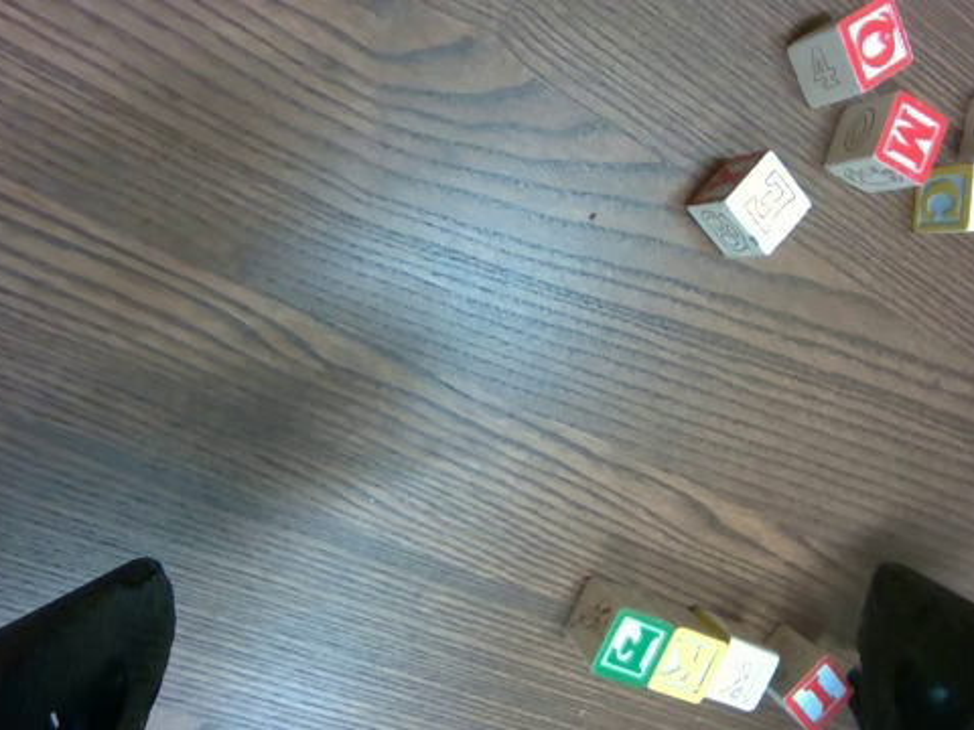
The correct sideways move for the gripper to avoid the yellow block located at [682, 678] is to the left.
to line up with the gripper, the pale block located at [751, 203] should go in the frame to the left.
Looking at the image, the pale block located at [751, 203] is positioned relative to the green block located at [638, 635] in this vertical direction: up.
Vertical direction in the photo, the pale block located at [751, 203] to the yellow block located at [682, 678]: down.
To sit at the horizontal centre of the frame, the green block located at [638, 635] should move left.
